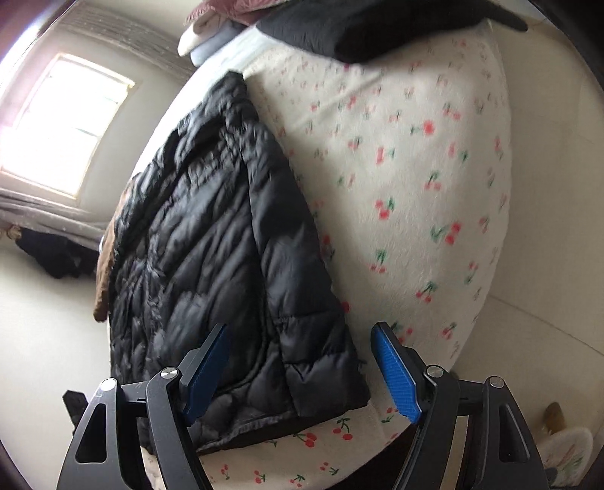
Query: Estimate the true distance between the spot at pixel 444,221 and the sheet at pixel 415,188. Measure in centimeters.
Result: 2.7 centimeters
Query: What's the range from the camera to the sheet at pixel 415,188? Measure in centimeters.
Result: 12.0 centimeters
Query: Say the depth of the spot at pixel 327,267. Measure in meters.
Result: 0.144 meters
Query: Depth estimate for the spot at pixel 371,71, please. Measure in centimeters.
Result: 16.3 centimeters
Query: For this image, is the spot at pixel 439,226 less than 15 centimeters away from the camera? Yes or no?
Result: yes
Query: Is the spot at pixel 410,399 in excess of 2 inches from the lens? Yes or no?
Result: yes
